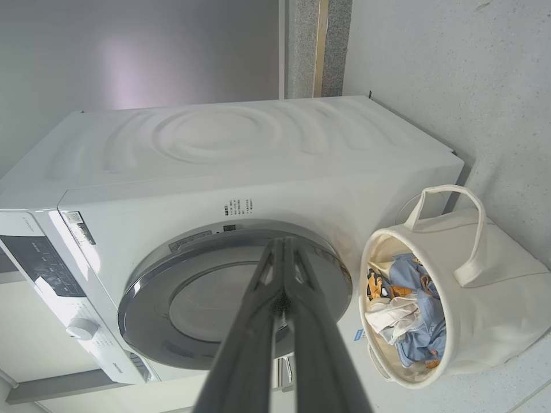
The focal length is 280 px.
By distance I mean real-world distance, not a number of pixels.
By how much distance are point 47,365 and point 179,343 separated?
5.322 feet

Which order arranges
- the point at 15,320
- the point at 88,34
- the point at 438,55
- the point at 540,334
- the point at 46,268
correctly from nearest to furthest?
the point at 540,334, the point at 46,268, the point at 438,55, the point at 88,34, the point at 15,320

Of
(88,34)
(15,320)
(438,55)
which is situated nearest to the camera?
(438,55)

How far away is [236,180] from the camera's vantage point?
0.457 metres

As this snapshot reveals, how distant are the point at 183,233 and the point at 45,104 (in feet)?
3.573

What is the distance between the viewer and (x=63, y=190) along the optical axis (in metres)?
0.436

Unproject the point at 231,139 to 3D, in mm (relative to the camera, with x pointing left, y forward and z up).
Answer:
(89, 568, 133)

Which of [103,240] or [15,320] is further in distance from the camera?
[15,320]

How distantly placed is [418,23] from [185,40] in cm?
88.5

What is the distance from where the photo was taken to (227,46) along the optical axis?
46.01 inches

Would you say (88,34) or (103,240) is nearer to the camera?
(103,240)

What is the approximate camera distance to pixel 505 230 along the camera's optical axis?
0.481 metres

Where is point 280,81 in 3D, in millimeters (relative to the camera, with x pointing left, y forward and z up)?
(-22, 1269, 562)

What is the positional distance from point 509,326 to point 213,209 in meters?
0.466

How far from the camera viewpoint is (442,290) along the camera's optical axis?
361 millimetres

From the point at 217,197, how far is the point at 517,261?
0.471 m

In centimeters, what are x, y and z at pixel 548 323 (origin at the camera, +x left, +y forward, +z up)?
(-39.6, 38.4, -17.0)

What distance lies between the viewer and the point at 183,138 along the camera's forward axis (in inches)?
22.23

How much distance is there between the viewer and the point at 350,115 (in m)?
0.711

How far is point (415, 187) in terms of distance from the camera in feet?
1.763

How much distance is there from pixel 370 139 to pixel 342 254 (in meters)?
0.254

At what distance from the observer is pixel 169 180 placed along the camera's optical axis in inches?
17.68

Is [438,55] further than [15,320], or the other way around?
[15,320]
